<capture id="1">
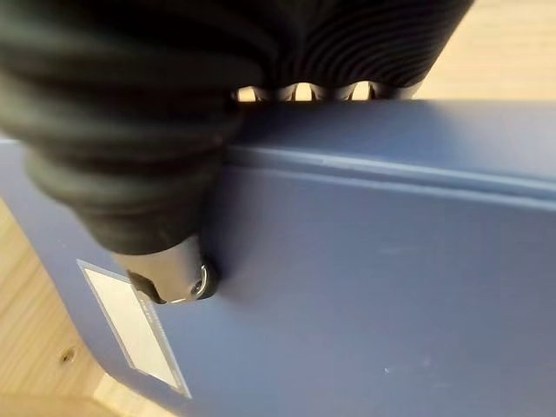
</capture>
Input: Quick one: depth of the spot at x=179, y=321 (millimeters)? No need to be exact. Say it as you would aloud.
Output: One hundred thirty-three millimetres.
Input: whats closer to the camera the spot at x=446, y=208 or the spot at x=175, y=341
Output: The spot at x=446, y=208.
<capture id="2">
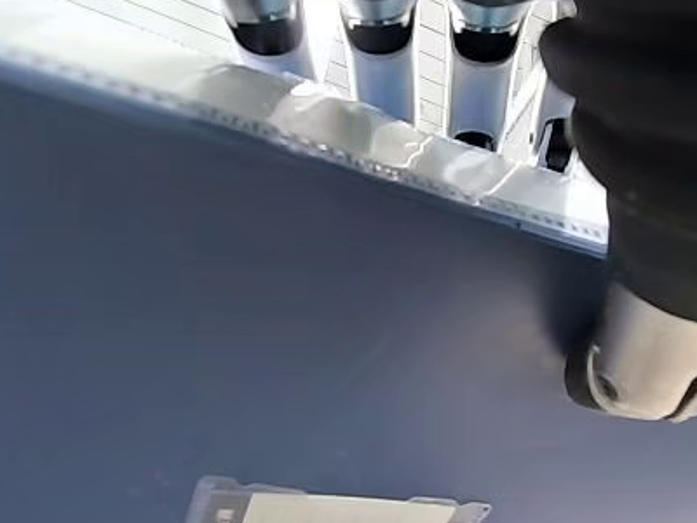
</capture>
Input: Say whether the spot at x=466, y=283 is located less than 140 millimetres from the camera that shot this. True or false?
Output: True.
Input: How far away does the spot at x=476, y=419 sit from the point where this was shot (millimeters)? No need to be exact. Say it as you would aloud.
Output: One hundred twenty-seven millimetres.
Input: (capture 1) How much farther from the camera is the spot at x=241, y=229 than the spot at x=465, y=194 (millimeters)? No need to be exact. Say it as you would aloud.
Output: Twenty-nine millimetres.
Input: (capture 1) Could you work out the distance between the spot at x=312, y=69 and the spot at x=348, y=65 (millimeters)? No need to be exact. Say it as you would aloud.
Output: Ten millimetres.
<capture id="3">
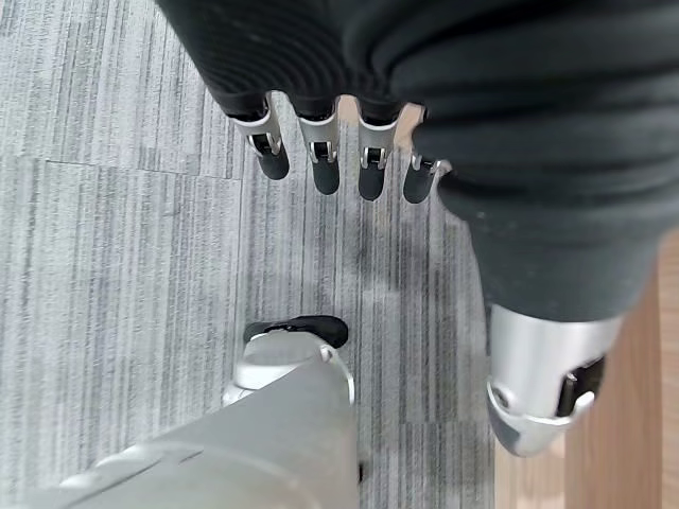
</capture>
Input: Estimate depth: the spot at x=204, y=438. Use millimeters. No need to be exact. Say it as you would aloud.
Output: One hundred twenty-three millimetres.
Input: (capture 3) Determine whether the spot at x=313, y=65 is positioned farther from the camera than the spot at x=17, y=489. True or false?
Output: False.
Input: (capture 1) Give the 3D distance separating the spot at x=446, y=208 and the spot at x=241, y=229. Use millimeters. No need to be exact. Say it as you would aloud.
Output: Fifty-eight millimetres.
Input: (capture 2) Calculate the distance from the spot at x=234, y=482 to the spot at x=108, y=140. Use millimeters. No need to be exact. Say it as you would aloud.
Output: Ninety millimetres.
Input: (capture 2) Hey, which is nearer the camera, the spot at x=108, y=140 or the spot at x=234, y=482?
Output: The spot at x=108, y=140.
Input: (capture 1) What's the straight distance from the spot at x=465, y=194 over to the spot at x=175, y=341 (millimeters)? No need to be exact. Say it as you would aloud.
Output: One hundred forty-five millimetres.
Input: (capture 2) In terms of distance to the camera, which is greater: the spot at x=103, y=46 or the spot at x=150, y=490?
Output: The spot at x=150, y=490.
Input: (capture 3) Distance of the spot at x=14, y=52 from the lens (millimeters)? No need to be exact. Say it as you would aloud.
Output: Five hundred fifty-eight millimetres.
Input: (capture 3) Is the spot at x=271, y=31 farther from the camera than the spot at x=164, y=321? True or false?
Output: False.
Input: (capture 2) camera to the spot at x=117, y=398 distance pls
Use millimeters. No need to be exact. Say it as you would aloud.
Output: One hundred twenty-five millimetres.
